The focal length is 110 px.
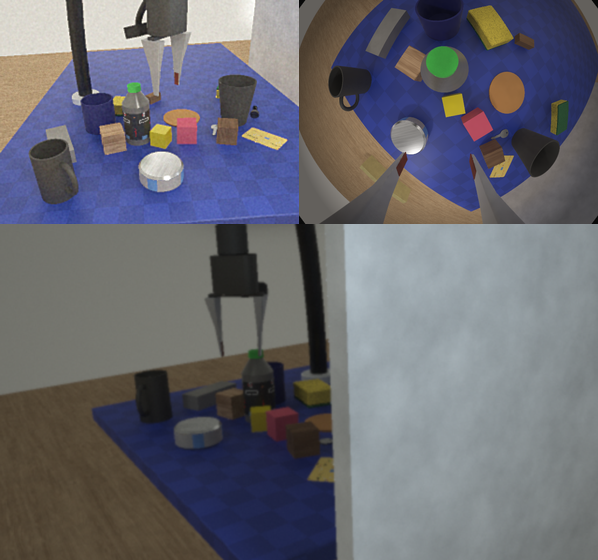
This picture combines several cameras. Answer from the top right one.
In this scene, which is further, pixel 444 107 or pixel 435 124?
pixel 435 124

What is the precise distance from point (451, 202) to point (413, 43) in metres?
2.019

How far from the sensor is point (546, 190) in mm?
283

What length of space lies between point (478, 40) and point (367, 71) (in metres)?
0.279

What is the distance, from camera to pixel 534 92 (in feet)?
0.773

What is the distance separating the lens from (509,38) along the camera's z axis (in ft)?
0.581

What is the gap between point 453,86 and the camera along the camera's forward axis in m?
0.136

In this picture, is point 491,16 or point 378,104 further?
point 378,104

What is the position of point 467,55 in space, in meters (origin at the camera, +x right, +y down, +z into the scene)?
(0.041, -0.123, 0.222)

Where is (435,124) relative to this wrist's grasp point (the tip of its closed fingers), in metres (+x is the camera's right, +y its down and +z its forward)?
(-0.018, -0.017, 0.149)

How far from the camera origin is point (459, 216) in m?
1.547

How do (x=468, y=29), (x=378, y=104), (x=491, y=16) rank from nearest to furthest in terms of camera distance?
(x=491, y=16) < (x=468, y=29) < (x=378, y=104)

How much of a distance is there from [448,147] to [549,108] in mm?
320

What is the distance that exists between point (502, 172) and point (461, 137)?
0.612 feet

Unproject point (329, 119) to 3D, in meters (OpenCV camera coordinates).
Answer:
(-2.026, 0.130, 1.145)

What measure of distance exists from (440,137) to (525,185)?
1.774 feet

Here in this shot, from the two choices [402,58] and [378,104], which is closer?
[402,58]

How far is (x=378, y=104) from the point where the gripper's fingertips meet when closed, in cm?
22.6

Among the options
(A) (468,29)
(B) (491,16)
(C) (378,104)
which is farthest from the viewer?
(C) (378,104)

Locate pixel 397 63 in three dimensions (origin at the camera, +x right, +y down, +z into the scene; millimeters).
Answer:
(-93, -88, 181)

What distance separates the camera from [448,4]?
0.157 m

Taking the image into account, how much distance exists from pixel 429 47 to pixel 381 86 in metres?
0.147

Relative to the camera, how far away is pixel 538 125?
0.838ft

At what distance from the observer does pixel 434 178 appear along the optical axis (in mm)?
293

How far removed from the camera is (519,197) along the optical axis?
366 mm

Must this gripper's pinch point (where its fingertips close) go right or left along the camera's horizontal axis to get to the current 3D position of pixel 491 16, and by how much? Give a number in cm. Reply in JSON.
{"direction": "right", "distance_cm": 10.1}
